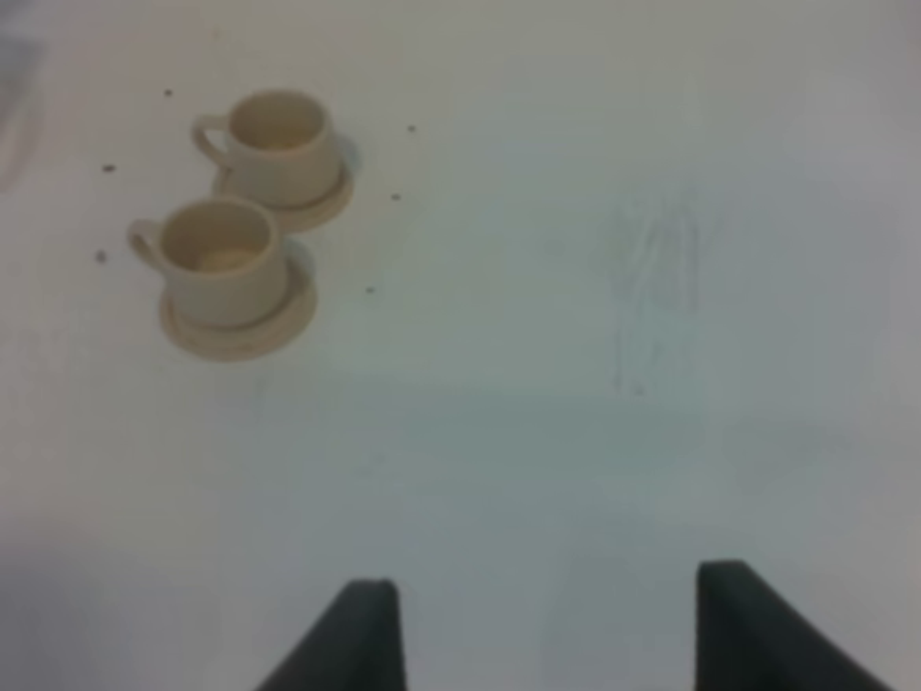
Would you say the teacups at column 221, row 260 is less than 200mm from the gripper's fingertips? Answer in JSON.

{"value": false}

